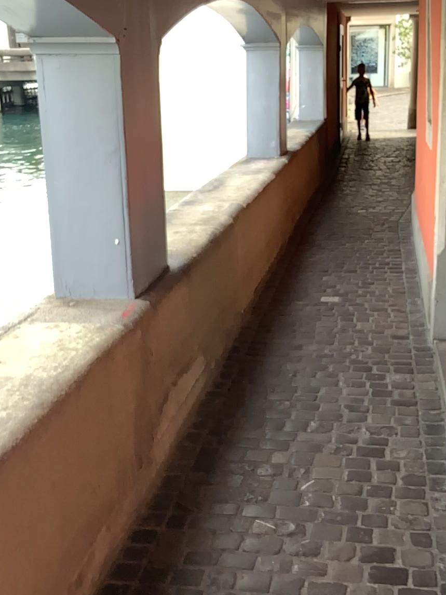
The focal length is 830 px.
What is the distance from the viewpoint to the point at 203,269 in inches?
149

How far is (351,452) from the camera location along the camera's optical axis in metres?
3.11

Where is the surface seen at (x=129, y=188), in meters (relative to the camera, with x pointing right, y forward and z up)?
(-0.33, 2.95, 0.38)

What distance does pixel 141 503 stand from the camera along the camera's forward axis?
2823mm

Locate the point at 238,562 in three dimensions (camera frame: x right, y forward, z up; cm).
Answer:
(5, 249, -79)

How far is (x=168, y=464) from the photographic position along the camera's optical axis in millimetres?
3097

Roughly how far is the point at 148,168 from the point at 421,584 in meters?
1.72

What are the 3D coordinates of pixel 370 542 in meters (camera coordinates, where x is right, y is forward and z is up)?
(0.46, 2.54, -0.76)

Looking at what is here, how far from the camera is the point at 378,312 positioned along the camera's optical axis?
4667mm

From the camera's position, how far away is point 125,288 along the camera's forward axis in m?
2.97

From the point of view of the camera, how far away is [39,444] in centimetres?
205

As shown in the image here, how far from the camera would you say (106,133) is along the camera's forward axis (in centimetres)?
282

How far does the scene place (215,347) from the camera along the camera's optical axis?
156 inches
